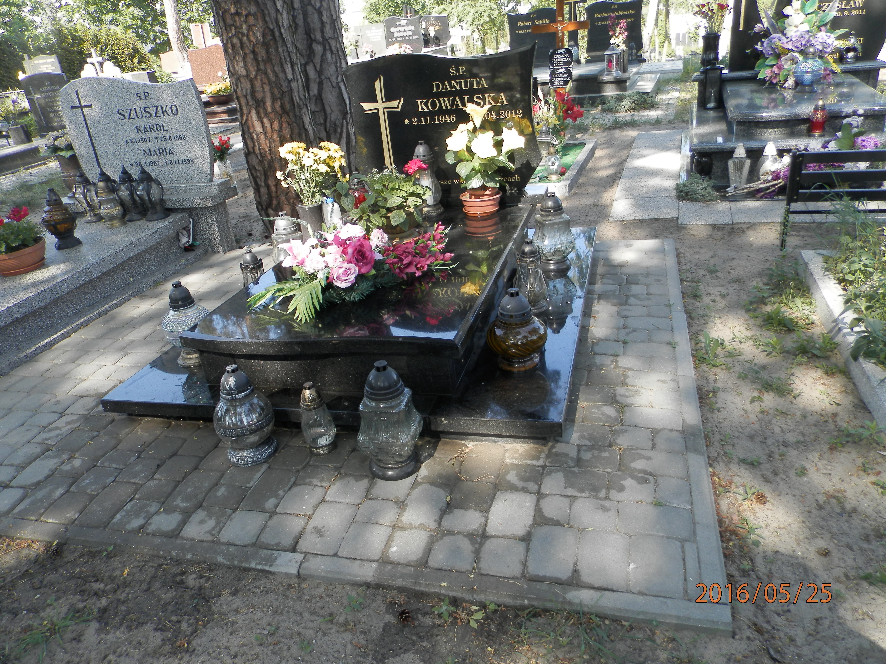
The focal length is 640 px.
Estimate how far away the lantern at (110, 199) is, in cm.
431.3
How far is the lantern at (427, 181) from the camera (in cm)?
335.3
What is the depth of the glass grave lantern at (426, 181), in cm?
335.3
